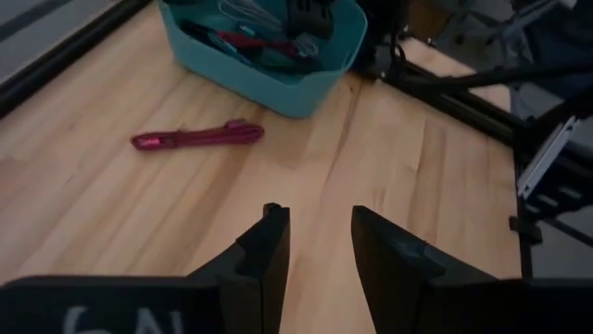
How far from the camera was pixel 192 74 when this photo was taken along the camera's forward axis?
17.95 inches

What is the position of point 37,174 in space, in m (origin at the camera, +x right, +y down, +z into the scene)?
(-0.291, 0.005, 0.330)

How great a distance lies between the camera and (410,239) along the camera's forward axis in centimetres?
7.8

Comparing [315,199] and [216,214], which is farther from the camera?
[315,199]

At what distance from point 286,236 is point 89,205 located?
0.33m

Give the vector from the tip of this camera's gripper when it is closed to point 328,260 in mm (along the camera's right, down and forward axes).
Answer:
(28, 94, 270)

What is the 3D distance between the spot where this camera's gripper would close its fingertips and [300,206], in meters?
0.29

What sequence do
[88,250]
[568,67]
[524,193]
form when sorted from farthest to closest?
[524,193] > [568,67] > [88,250]

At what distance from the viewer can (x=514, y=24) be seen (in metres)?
1.73

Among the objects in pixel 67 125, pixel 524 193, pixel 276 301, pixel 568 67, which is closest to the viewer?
pixel 276 301

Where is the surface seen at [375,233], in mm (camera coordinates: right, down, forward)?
(21, 17, 83)

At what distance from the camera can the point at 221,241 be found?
0.35m

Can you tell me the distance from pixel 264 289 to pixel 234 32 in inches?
20.41

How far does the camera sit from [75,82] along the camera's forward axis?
39.6 centimetres

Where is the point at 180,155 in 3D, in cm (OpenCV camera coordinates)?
(-15.4, -1.9, 38.9)

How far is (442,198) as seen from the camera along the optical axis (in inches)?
18.95

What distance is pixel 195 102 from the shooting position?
43.3cm

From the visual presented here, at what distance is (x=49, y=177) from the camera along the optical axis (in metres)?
0.33

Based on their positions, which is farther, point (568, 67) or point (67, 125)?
point (568, 67)

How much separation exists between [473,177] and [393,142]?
15.8 centimetres

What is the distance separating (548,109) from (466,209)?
10.48 inches

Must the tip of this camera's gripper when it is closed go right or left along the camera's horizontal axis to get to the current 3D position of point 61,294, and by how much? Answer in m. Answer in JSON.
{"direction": "left", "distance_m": 0.037}

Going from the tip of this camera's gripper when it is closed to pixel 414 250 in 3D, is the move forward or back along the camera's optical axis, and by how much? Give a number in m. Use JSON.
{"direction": "back", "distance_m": 0.038}

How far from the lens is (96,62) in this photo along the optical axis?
0.42m

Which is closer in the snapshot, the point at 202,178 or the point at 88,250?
the point at 88,250

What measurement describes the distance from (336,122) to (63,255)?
39.4cm

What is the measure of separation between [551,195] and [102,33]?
2.917ft
